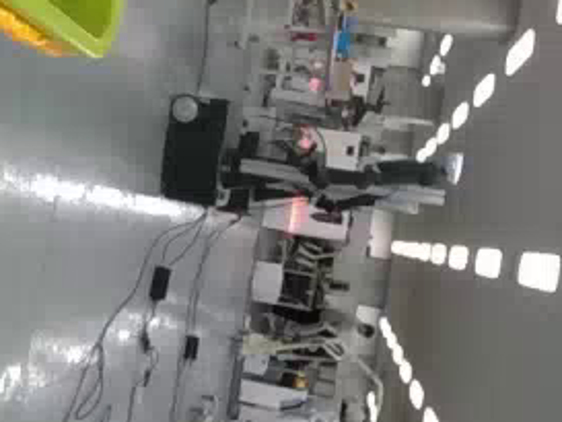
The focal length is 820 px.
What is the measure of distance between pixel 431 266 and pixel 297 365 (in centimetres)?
199.2

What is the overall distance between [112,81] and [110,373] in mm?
1552

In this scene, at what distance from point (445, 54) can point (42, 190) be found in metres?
7.56

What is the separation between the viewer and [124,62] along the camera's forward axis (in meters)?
3.56

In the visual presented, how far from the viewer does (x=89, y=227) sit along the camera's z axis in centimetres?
339.4

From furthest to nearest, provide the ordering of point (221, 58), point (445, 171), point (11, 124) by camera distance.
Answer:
point (221, 58)
point (445, 171)
point (11, 124)

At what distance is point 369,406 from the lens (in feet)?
32.38

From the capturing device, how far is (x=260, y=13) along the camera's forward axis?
6823 mm

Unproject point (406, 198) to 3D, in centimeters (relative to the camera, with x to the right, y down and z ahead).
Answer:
(67.8, -7.1, 457.3)

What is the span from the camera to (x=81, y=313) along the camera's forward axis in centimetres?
347.5

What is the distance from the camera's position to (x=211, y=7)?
16.950 feet

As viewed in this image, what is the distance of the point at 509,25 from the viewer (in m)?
8.35

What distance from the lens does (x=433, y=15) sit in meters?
8.50

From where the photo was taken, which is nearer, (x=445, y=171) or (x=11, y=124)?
(x=11, y=124)

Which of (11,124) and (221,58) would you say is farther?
(221,58)

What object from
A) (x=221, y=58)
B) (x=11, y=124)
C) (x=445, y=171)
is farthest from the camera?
(x=221, y=58)

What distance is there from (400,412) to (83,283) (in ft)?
22.58

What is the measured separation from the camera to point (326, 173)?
4555mm

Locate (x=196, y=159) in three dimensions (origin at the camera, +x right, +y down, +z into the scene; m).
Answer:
(-0.469, -0.285, 4.451)

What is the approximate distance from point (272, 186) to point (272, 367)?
196.01 inches

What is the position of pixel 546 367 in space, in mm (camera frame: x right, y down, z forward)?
(1901, 1132, 6152)

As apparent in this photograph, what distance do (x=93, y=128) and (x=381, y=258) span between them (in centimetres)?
674.1
